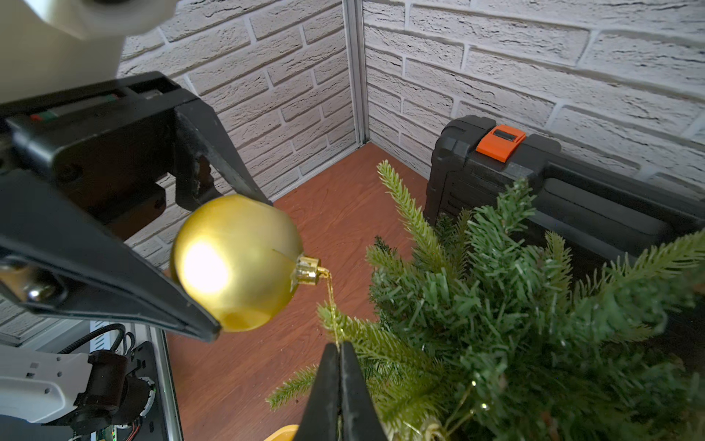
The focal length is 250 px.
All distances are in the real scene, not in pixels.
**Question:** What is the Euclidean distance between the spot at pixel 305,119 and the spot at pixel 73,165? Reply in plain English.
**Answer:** Looks like 26.4in.

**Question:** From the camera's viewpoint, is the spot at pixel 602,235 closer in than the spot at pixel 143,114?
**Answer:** No

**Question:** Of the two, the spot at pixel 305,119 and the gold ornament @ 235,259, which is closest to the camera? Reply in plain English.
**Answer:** the gold ornament @ 235,259

